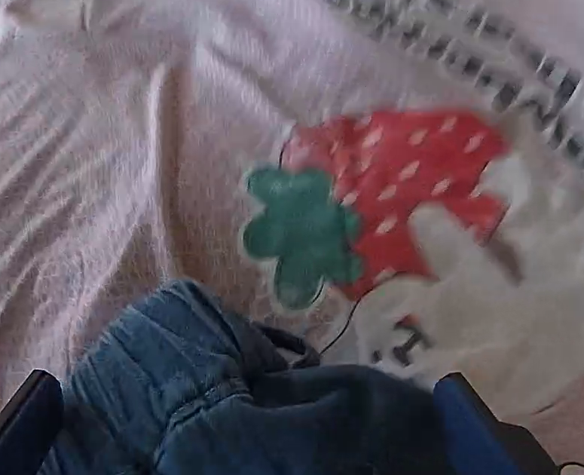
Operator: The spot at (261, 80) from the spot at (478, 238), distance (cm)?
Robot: Best guess: 11.8 cm.
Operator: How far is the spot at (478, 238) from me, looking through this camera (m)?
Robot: Roughly 0.166 m.
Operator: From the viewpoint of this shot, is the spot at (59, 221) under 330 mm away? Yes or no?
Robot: Yes
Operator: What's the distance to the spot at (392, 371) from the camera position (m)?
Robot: That's 0.143 m.
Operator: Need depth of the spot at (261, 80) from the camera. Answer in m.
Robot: The depth is 0.206 m.
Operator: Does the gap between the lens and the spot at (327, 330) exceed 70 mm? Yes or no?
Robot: Yes
